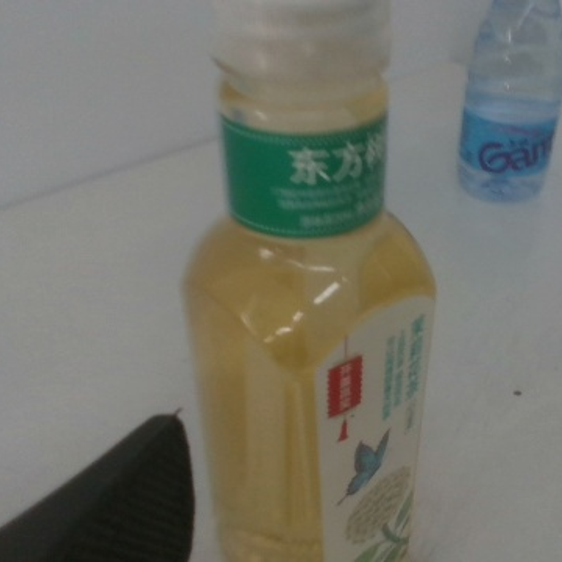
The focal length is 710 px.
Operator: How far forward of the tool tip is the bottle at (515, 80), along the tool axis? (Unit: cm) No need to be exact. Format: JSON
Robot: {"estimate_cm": 35}
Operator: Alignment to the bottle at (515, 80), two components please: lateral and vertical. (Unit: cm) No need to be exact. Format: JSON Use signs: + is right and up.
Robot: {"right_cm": 8, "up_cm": 3}
